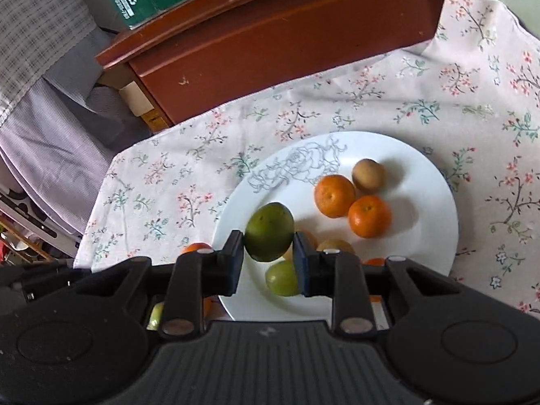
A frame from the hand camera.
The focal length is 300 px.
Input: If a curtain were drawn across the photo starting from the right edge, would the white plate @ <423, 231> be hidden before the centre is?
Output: yes
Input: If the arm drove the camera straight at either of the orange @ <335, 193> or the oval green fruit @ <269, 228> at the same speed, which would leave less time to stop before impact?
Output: the oval green fruit
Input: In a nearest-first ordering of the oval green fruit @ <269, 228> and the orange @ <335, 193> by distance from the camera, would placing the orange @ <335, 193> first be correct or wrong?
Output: wrong
